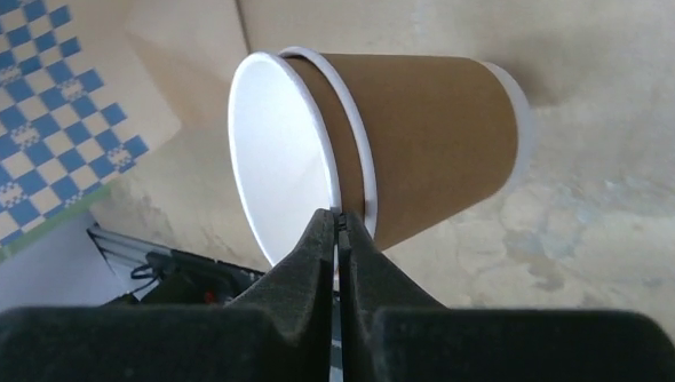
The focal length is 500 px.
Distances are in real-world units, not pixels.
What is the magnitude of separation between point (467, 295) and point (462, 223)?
0.067 metres

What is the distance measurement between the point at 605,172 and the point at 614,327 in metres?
0.245

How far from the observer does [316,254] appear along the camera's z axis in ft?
0.340

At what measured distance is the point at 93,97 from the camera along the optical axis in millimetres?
307

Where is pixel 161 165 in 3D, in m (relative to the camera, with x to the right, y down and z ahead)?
(-0.193, -0.029, 0.547)

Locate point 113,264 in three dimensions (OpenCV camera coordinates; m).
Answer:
(-0.385, 0.126, 0.863)

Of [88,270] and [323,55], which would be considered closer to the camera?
[323,55]

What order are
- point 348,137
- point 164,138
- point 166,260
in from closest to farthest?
point 348,137 → point 164,138 → point 166,260

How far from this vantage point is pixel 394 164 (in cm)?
16.0

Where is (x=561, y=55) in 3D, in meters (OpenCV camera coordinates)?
(0.105, -0.063, 0.227)

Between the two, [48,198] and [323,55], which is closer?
[323,55]

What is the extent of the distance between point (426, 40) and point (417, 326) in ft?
0.827

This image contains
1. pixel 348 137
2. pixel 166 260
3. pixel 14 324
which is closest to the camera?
pixel 14 324

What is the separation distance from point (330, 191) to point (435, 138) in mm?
49

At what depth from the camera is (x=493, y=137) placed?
194mm

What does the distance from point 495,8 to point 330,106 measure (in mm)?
129

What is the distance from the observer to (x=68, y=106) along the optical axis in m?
0.297

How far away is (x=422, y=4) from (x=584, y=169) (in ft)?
0.393

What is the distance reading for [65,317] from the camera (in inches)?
1.35

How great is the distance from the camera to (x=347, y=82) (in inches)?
6.12

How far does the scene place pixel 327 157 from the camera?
0.475ft

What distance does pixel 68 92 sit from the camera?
29.9cm

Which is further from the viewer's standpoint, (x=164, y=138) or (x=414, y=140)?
(x=164, y=138)
